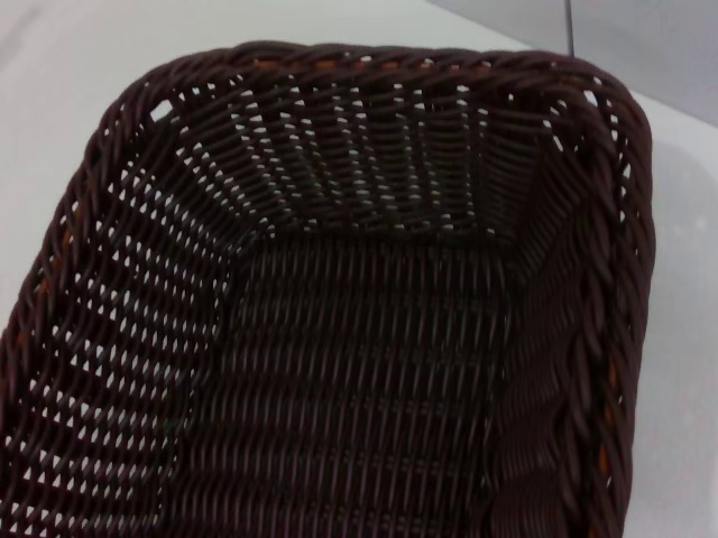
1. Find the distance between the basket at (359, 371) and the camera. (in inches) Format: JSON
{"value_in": 11.5}
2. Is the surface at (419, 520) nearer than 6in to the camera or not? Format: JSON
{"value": false}
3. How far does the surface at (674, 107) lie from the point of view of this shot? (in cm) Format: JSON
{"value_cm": 30.3}
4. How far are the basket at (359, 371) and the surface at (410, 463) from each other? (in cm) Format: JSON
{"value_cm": 4.5}
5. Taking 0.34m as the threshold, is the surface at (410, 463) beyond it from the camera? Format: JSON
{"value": false}
